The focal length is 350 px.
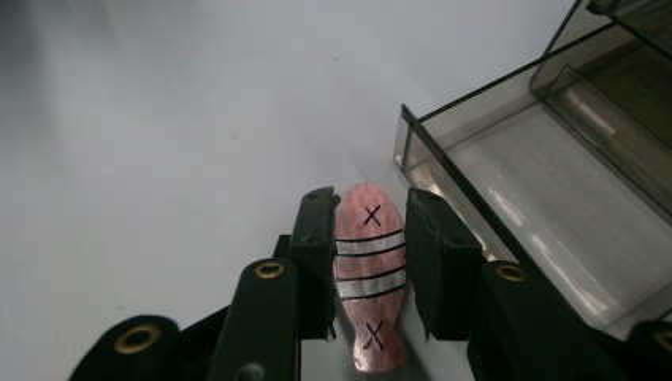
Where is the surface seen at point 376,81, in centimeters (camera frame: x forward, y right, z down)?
(14.8, 1.8, -4.7)

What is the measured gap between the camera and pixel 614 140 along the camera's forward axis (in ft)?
0.419

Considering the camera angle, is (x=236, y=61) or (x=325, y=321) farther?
(x=236, y=61)

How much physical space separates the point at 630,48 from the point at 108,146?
213 mm

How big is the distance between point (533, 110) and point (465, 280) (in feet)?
0.327

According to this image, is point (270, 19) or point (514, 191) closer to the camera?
point (514, 191)

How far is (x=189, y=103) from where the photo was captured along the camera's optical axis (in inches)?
5.75

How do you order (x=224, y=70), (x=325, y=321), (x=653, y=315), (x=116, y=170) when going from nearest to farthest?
(x=325, y=321) → (x=653, y=315) → (x=116, y=170) → (x=224, y=70)

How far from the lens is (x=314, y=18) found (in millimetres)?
170

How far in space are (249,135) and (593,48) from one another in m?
0.129

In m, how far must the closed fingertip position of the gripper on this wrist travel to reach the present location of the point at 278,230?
0.030

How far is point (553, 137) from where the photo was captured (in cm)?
13.0

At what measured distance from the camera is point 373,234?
0.094 meters

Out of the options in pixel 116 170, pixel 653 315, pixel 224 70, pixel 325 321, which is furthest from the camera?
pixel 224 70

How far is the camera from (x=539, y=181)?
4.79 inches

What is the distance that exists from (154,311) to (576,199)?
14.3cm

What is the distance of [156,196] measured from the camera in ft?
0.411

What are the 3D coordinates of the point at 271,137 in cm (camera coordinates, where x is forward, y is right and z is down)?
(13.6, -2.5, -2.1)

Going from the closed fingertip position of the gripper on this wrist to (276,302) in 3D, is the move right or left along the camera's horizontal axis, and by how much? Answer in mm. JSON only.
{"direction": "left", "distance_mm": 19}

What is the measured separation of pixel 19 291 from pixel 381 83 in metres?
0.149

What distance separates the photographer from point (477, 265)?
66 mm

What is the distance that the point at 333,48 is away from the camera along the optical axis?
15.9 centimetres

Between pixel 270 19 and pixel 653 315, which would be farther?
pixel 270 19

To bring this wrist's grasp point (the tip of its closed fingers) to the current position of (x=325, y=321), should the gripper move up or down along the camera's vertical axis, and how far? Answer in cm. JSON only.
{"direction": "down", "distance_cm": 2.1}

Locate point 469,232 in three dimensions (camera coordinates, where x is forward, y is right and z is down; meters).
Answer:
(0.071, 0.028, 0.009)

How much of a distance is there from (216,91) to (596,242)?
154 millimetres

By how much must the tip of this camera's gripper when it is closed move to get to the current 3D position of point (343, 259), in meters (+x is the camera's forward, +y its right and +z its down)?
(-0.020, -0.007, 0.012)
